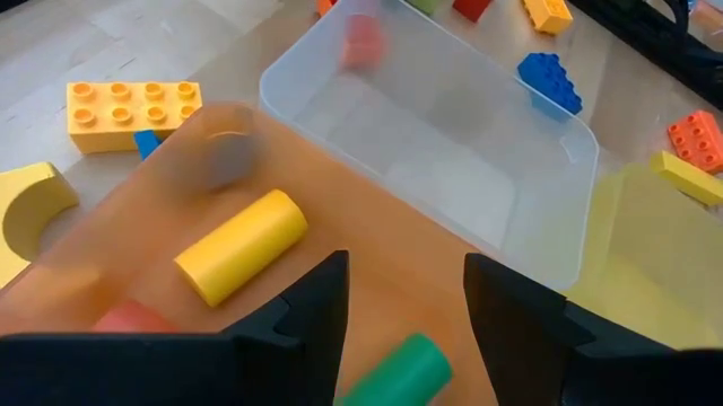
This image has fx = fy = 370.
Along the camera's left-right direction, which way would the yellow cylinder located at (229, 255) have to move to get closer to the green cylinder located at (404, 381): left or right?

right

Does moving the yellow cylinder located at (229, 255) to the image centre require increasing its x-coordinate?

yes

